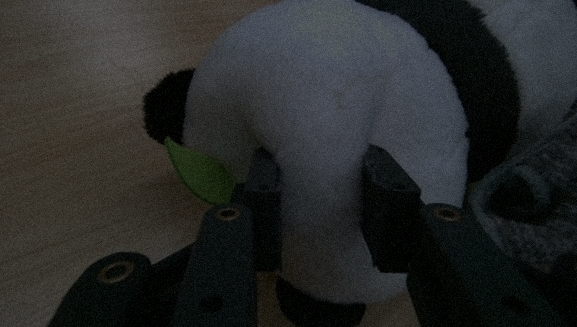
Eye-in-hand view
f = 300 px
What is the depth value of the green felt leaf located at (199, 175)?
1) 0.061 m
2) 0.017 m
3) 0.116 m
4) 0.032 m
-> 3) 0.116 m
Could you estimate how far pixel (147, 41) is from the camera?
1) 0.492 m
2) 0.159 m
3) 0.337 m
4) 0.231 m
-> 4) 0.231 m
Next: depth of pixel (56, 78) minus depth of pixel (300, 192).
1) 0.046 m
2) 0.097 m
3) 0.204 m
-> 2) 0.097 m
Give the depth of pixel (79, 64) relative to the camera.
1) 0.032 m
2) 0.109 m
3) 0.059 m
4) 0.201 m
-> 4) 0.201 m
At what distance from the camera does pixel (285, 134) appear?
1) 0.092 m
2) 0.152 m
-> 1) 0.092 m
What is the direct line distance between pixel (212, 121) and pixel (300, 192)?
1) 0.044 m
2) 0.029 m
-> 1) 0.044 m
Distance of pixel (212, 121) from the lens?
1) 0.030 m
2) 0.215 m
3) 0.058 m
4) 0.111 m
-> 4) 0.111 m
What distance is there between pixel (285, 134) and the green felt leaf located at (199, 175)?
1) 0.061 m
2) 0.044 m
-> 2) 0.044 m
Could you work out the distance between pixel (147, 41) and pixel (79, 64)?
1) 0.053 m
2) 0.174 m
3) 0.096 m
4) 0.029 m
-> 1) 0.053 m
